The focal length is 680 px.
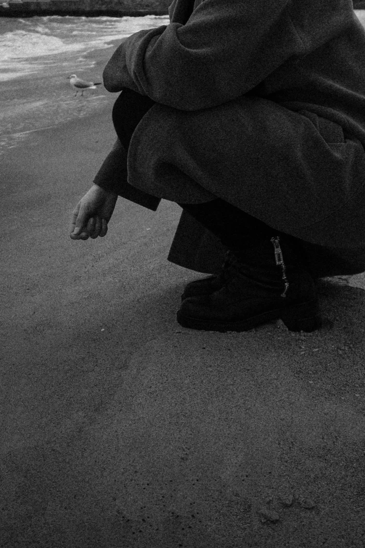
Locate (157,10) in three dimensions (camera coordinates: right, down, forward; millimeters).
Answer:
(-2320, -25263, 63071)

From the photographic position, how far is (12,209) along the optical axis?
2.88m

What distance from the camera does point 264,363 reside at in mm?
1586

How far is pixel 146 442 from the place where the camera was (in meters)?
1.39

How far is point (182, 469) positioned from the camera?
4.34 ft

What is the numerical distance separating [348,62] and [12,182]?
212 centimetres

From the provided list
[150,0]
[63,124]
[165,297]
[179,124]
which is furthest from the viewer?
[150,0]

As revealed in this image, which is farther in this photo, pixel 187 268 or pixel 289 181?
pixel 187 268

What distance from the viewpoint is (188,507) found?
4.08 ft

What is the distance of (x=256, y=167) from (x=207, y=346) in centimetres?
46

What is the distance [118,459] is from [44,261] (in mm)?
1075

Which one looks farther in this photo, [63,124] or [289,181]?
[63,124]

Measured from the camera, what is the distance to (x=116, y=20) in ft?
113

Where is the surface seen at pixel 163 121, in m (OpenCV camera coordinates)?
(-0.04, -0.34, 1.48)

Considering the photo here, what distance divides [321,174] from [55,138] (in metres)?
3.03

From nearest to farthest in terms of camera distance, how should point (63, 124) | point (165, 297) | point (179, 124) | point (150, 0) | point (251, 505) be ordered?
point (251, 505) → point (179, 124) → point (165, 297) → point (63, 124) → point (150, 0)

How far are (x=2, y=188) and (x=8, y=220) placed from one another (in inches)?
19.9

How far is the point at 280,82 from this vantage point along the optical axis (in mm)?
1488

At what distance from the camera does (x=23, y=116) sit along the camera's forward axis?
16.8ft

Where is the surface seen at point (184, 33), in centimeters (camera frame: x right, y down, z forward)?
(1, -50, 137)

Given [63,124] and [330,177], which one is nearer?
[330,177]

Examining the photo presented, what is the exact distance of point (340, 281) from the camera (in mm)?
1953

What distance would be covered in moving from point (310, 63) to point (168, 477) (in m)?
0.91
